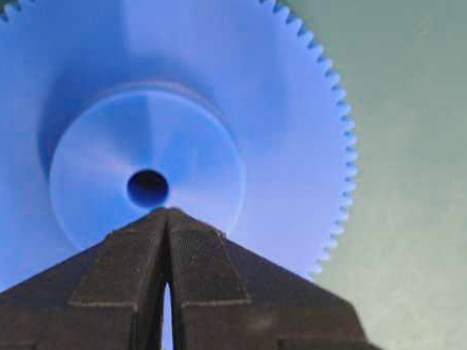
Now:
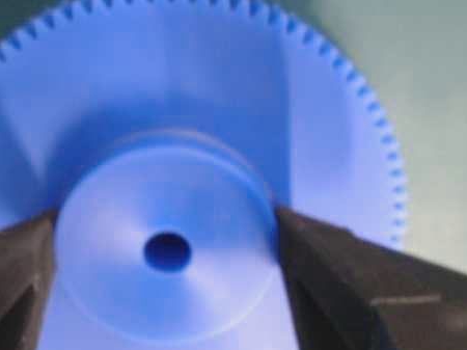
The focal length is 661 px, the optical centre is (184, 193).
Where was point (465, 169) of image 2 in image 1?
[410, 157]
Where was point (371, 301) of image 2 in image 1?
on the gripper
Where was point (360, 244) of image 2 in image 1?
on the gripper
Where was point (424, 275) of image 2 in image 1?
on the gripper
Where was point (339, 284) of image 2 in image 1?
on the gripper
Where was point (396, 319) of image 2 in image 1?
on the gripper
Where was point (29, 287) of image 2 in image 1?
on the gripper
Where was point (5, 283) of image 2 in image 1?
on the gripper
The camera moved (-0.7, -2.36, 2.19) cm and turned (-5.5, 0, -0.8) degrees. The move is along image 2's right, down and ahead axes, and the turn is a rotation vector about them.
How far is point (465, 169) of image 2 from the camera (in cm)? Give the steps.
Same point in image 1: (410, 157)
Lens distortion: small
With the camera's turn undone = (410, 157) rotated by (5.5, 0, 0.8) degrees = (413, 96)
Shift in y = 96 - 169 = -73 px
Pixels from centre = 96 - 193 = -97 px
Depth = (focal length · move down - pixels from centre · move ahead) / shift = (661 · (-2.36) - (-97) · 2.19) / (-73) = (-1559.96 - (-212.43)) / (-73) = -1347.53 / (-73) = 18.5 cm
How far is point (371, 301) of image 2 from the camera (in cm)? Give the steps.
Same point in image 1: it moves with the camera, so can't triangulate
Estimated depth ≈ 9.9 cm
